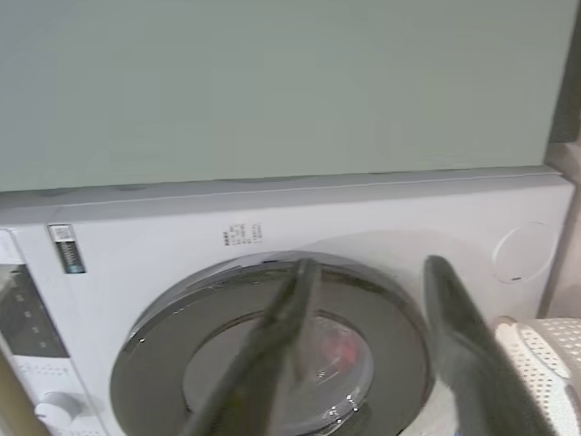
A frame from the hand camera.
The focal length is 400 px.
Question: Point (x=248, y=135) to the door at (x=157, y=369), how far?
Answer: 35.7 cm

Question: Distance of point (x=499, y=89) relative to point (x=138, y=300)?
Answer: 56.8 cm

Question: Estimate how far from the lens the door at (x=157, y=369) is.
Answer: 60.2 cm

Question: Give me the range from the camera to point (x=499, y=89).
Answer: 49.9 cm

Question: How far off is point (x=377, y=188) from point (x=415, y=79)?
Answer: 15.0 cm

